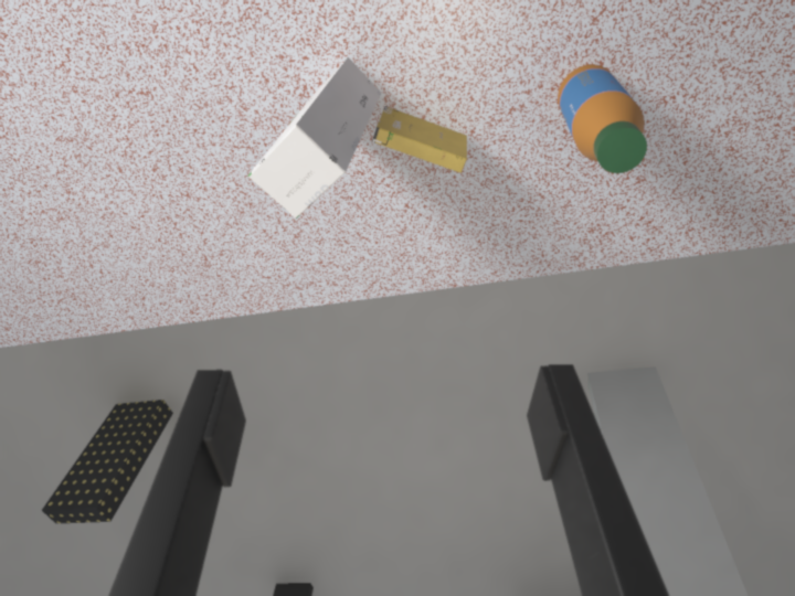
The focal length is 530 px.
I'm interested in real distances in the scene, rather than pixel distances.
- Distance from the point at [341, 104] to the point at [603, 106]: 0.177 m
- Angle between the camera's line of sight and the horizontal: 53°
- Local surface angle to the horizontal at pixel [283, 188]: 0°
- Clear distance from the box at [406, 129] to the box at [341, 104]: 0.010 m
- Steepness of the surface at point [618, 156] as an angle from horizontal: 0°
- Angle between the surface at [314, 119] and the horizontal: 90°
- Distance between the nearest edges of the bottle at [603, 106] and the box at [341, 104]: 0.147 m
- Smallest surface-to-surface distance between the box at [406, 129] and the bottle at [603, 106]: 0.079 m
